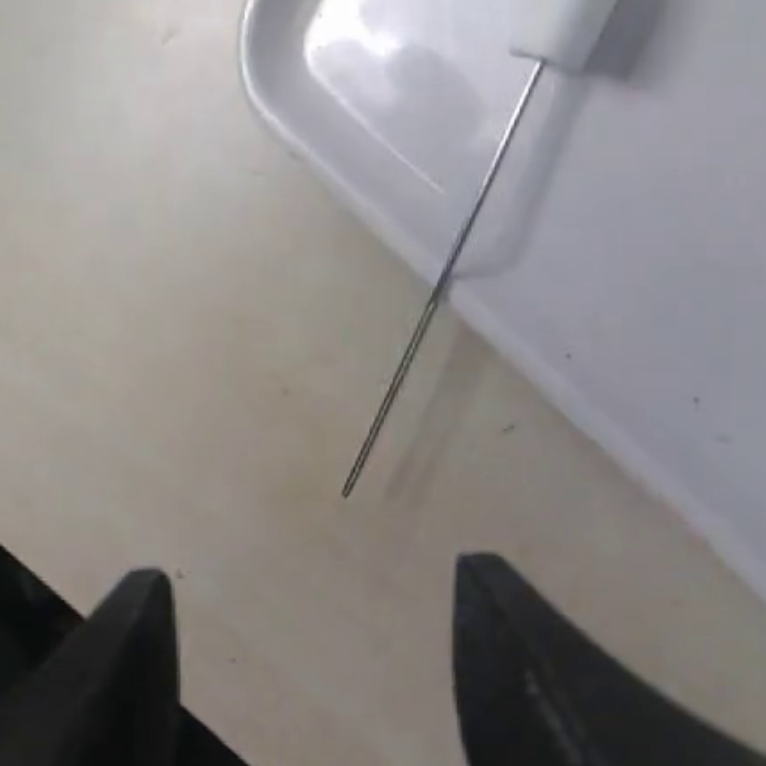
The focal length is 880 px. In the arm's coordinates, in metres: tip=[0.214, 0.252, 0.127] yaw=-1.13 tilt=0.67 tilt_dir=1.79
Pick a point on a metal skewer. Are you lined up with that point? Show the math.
Metal skewer: pixel (540, 66)
Where the gripper would land if lowered vertically: (619, 445)
Gap right in the picture ≈ -0.032 m
Gap up in the picture ≈ 0.092 m
Picture right, in the arm's axes = (cos(yaw), sin(yaw)) = (cos(-1.13), sin(-1.13)) = (0.427, -0.904)
Picture up, in the arm's axes = (-sin(yaw), cos(yaw)) = (0.904, 0.427)
Move = gap right * picture right + gap up * picture up = -0.032 * (0.427, -0.904) + 0.092 * (0.904, 0.427) = (0.070, 0.068) m
Goal = tip + move = (0.214, 0.252) + (0.070, 0.068) = (0.284, 0.320) m
Distance to move = sqrt(0.070^2 + 0.068^2) = 0.098 m
Lined up (within 0.02 m)? 0.098 >= 0.02, so no
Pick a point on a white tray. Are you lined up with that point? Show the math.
White tray: pixel (670, 263)
Where the gripper would land if lowered vertically: (619, 445)
Gap right in the picture ≈ 0.006 m
Gap up in the picture ≈ 0.046 m
Picture right, in the arm's axes = (cos(yaw), sin(yaw)) = (cos(-1.13), sin(-1.13)) = (0.427, -0.904)
Picture up, in the arm's axes = (-sin(yaw), cos(yaw)) = (0.904, 0.427)
Move = gap right * picture right + gap up * picture up = 0.006 * (0.427, -0.904) + 0.046 * (0.904, 0.427) = (0.044, 0.014) m
Goal = tip + move = (0.214, 0.252) + (0.044, 0.014) = (0.258, 0.266) m
Distance to move = sqrt(0.044^2 + 0.014^2) = 0.046 m
Lined up (within 0.02 m)? 0.046 >= 0.02, so no
